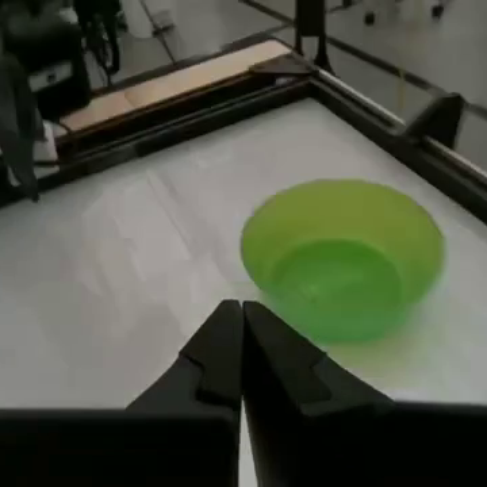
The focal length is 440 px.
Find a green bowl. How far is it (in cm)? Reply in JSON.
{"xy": [341, 238], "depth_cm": 34.2}
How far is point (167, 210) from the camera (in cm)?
42.2
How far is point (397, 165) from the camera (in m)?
0.399
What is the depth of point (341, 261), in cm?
32.8
